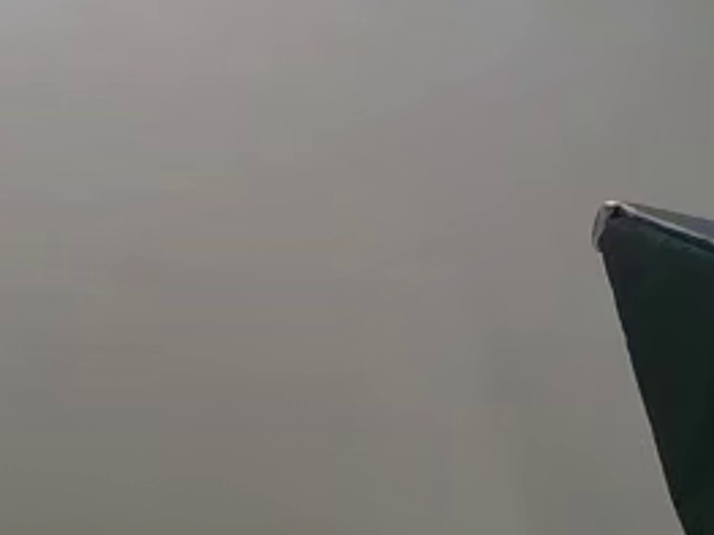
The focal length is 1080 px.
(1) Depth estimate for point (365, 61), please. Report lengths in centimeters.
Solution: 19.0 centimetres
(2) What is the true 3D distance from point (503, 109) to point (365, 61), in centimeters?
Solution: 2.5 centimetres
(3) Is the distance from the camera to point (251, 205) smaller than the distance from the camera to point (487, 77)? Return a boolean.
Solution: True
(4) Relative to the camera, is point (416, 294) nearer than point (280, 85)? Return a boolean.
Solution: True
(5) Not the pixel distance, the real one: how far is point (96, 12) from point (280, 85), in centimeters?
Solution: 3.6 centimetres
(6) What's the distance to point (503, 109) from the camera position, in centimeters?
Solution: 19.0 centimetres
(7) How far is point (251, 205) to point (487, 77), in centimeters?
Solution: 6.0 centimetres
